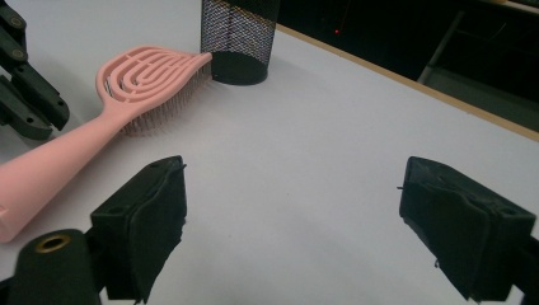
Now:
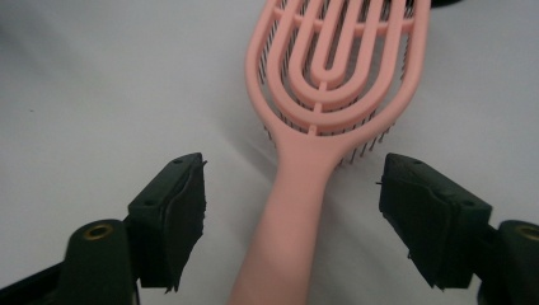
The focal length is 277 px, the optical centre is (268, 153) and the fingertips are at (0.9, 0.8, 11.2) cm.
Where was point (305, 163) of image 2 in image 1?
[115, 111]
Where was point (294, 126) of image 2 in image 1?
[117, 99]
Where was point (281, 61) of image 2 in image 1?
[120, 74]
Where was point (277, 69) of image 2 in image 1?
[116, 76]
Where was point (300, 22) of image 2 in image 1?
[139, 62]
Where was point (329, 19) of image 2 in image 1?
[156, 64]
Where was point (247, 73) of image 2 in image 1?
[98, 74]
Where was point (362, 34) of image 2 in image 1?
[168, 69]
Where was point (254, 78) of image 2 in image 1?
[101, 78]
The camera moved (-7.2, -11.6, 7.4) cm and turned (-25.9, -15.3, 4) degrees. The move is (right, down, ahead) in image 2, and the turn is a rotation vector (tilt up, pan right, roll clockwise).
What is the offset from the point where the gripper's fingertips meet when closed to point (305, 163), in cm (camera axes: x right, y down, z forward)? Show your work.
Match in image 1: (115, 111)
Lens distortion: small
With the camera's turn undone = (115, 111) rotated by (25.9, 15.3, -4) degrees = (177, -14)
Disparity in y = -14 - 163 = -177 px
Pixels from centre = -14 - 153 = -167 px
Depth = (focal length * move down - pixels from centre * move ahead) / disparity = (277 * (-11.6) - (-167) * 7.4) / (-177) = (-3213.2 - (-1235.8)) / (-177) = -1977.4 / (-177) = 11.2 cm
Right of the camera = (x - centre x) * depth / focal length = (305 - 268) * 11.2 / 277 = 1.5 cm
Down from the camera = (y - centre y) * depth / focal length = (163 - 153) * 11.2 / 277 = 0.4 cm
From the fingertips = (right, down, depth) - fingertips = (1.5, 0.4, 11.2) - (0.9, 0.8, 11.2) = (0.6, -0.4, 0.0) cm
Between the fingers? yes
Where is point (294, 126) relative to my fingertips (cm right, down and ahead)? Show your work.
Match in image 1: (117, 99)
Lens distortion: small
With the camera's turn undone = (117, 99) rotated by (25.9, 15.3, -4) degrees = (176, -29)
Disparity in y = -29 - 126 = -155 px
Pixels from centre = -29 - 153 = -182 px
Depth = (focal length * move down - pixels from centre * move ahead) / disparity = (277 * (-11.6) - (-182) * 7.4) / (-155) = (-3213.2 - (-1346.8)) / (-155) = -1866.4 / (-155) = 12.0 cm
Right of the camera = (x - centre x) * depth / focal length = (294 - 268) * 12.0 / 277 = 1.1 cm
Down from the camera = (y - centre y) * depth / focal length = (126 - 153) * 12.0 / 277 = -1.2 cm
From the fingertips = (right, down, depth) - fingertips = (1.1, -1.2, 12.0) - (0.9, 0.8, 11.2) = (0.2, -2.0, 0.8) cm
Between the fingers? maybe
